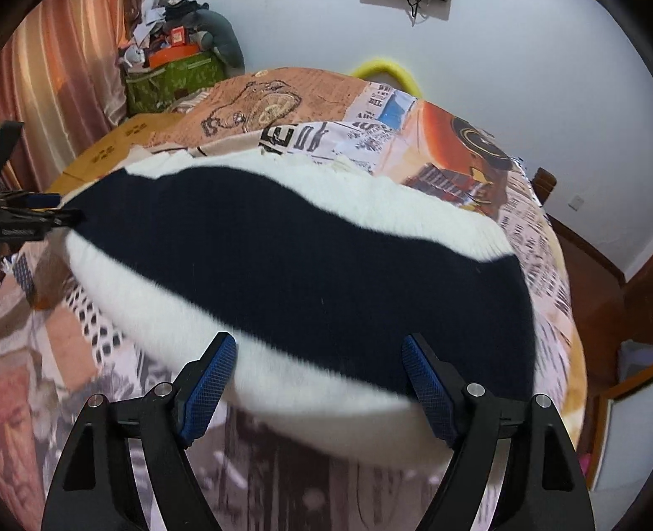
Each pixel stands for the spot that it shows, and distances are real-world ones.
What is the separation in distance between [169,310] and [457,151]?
46.6 centimetres

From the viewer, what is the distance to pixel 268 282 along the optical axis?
133 millimetres

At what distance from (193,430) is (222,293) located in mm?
80

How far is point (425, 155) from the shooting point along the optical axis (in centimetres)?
38.1

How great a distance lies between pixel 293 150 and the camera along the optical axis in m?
0.305

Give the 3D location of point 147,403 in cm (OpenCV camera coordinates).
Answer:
(-5.5, 4.2, 5.7)

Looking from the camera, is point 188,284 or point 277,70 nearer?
point 188,284

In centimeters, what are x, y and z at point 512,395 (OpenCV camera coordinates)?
(9.5, 6.4, 9.3)

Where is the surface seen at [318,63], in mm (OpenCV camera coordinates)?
(-32, -1052, 1046)

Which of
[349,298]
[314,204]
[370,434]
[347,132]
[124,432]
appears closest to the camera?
[124,432]

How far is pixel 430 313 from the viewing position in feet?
0.407

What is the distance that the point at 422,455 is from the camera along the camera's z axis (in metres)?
0.086

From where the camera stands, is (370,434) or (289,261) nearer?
(370,434)

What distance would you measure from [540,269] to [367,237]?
176 millimetres

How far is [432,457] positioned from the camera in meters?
0.085

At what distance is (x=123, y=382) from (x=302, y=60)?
1502 mm

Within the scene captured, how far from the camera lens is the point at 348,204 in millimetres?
179

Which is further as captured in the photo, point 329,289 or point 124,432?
point 329,289

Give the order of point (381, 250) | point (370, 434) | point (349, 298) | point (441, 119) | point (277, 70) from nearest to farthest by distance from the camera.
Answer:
1. point (370, 434)
2. point (349, 298)
3. point (381, 250)
4. point (441, 119)
5. point (277, 70)

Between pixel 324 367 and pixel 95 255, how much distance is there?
0.645 feet

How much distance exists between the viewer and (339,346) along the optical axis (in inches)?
4.47

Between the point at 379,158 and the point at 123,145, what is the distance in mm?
678

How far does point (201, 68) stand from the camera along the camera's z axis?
1019 mm
